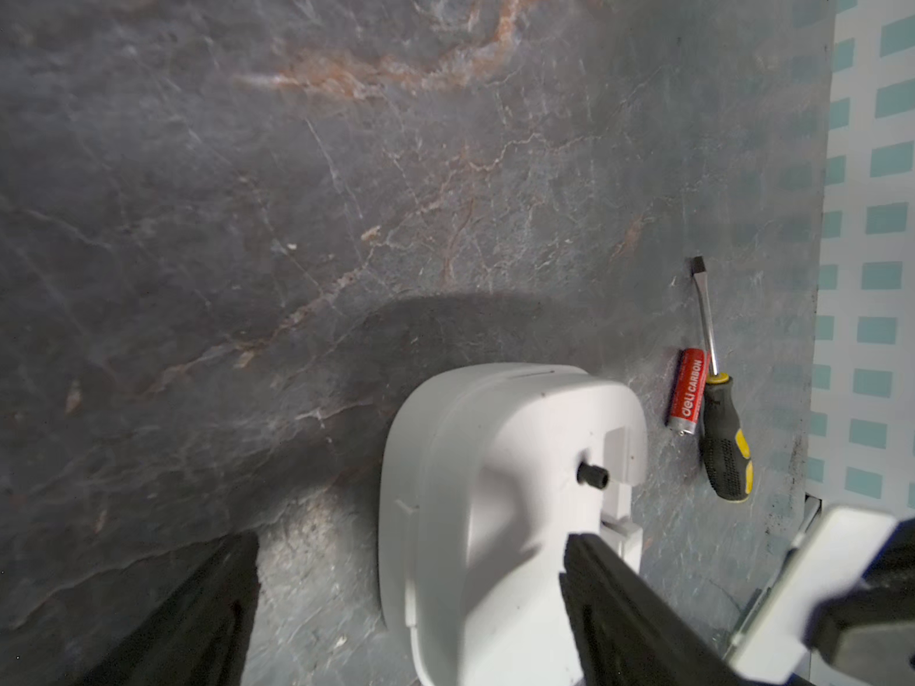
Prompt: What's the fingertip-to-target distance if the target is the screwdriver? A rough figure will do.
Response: 10 inches

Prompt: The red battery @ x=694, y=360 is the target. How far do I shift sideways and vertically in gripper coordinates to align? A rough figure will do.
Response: 7 inches to the right / 1 inch down

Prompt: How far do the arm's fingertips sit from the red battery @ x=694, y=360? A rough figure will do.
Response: 9 inches

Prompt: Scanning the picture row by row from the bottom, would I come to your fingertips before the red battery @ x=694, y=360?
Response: yes

